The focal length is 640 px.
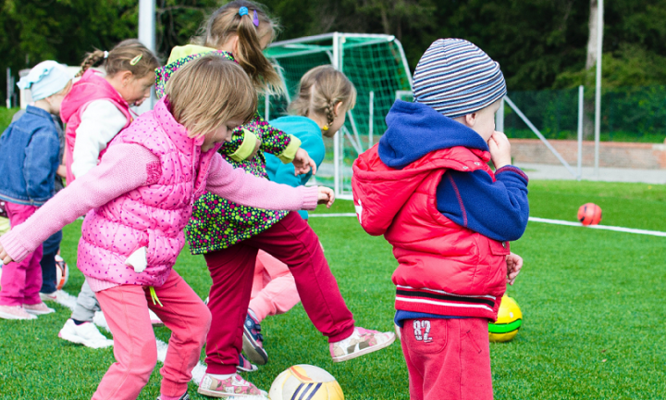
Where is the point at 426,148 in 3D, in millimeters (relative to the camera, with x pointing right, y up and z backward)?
(301, 165, -2043)

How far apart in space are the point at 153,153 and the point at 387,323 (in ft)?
8.30

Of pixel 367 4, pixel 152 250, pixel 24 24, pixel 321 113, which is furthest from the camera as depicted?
pixel 367 4

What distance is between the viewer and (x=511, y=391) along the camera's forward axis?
3225 millimetres

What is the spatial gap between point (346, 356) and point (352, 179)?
1.19 meters

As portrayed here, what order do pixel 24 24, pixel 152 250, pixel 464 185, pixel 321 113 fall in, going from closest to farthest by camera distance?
1. pixel 464 185
2. pixel 152 250
3. pixel 321 113
4. pixel 24 24

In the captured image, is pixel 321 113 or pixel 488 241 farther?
pixel 321 113

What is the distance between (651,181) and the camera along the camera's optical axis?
18516 millimetres

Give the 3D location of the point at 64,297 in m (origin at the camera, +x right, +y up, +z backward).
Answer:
(-2.20, -0.80, -5.21)

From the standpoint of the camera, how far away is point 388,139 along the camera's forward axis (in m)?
2.19

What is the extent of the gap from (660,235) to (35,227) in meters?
8.06

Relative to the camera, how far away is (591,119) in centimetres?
2542

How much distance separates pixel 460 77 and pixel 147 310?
1.51 m

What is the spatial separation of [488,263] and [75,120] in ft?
9.59

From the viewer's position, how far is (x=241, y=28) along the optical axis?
316cm

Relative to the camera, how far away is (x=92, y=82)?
12.9 feet

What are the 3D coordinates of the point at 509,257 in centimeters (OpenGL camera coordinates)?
(66, -22, -239)

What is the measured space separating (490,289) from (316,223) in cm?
742

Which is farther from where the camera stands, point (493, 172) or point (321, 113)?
point (321, 113)

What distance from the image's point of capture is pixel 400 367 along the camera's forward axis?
3.61 meters

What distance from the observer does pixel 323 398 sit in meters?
2.92

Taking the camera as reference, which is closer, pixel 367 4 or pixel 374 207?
pixel 374 207

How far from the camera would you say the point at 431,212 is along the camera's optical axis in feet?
6.85
